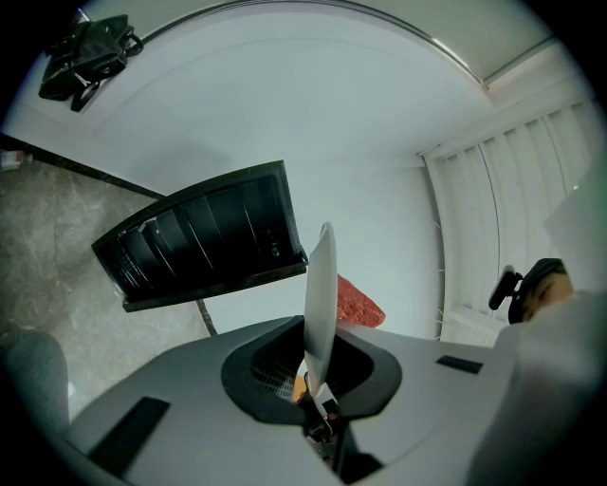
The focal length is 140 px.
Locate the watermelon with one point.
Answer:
[360, 305]

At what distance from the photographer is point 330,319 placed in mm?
74

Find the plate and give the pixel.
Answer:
[321,284]

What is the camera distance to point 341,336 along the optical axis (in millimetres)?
67
